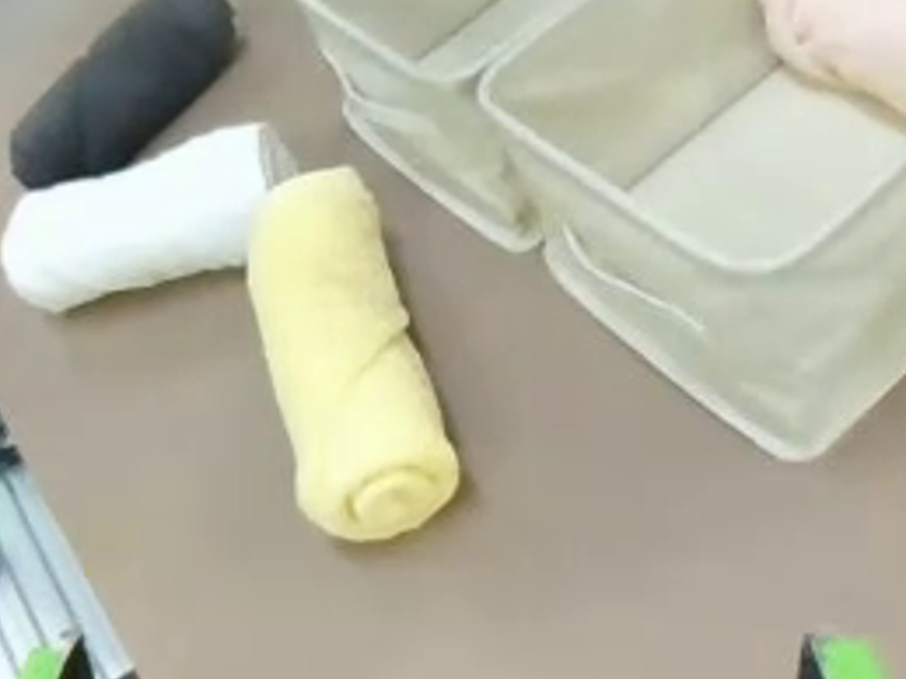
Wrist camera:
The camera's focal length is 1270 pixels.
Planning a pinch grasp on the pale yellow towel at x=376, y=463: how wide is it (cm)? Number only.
8.1
